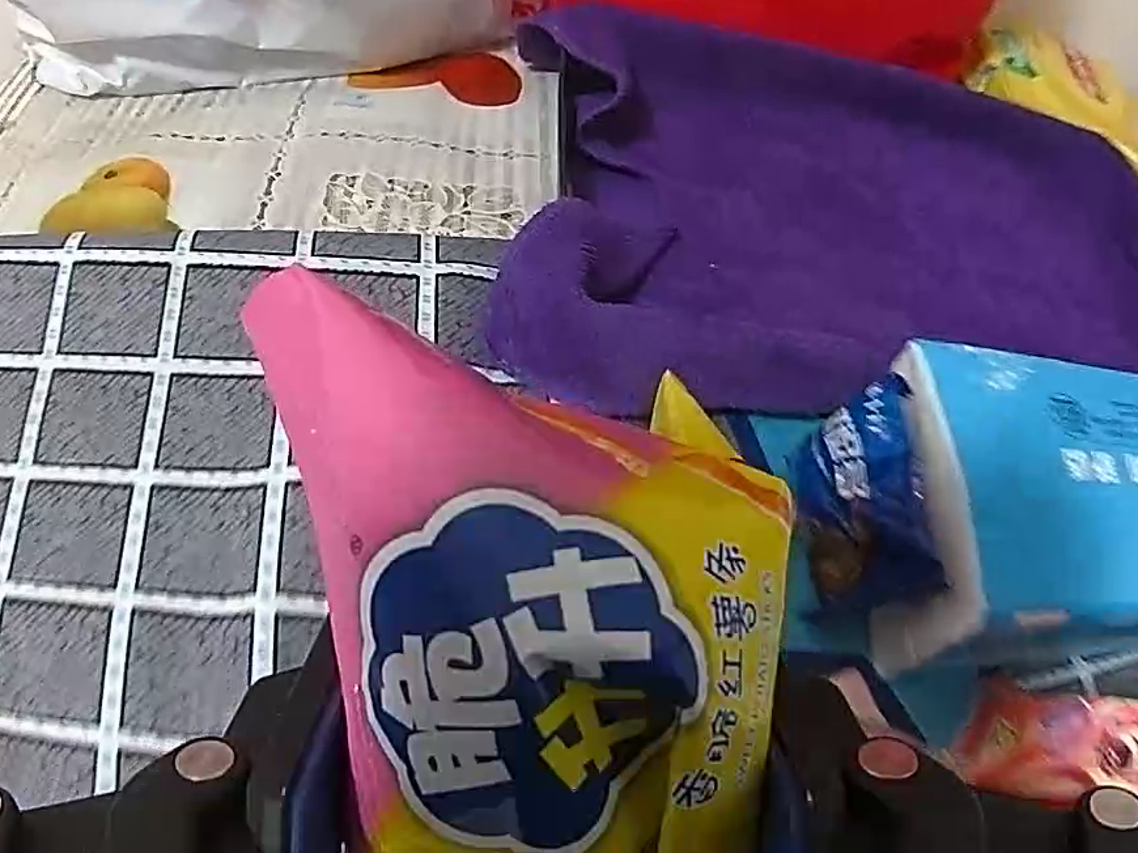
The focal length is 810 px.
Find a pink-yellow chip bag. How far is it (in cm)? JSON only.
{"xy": [553, 593], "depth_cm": 7.4}
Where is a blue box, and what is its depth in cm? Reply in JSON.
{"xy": [1098, 510], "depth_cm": 18.1}
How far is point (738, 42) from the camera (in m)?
0.352
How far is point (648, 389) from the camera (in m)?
0.234
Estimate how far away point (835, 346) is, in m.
0.228
